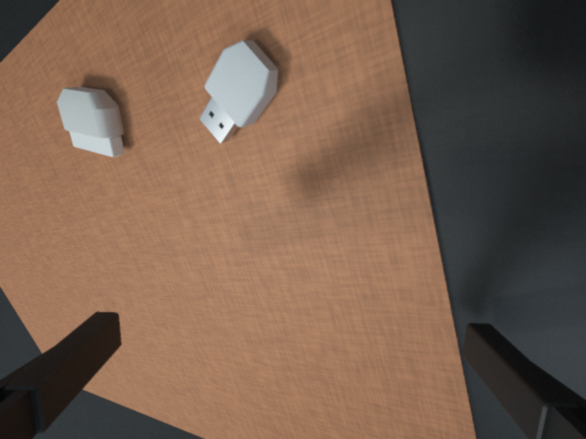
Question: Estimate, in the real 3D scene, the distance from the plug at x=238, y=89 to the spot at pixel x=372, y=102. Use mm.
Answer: 41

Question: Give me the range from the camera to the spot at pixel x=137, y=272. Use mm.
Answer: 200

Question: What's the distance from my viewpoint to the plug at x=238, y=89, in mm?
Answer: 106

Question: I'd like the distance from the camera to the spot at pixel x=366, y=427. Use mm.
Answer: 154

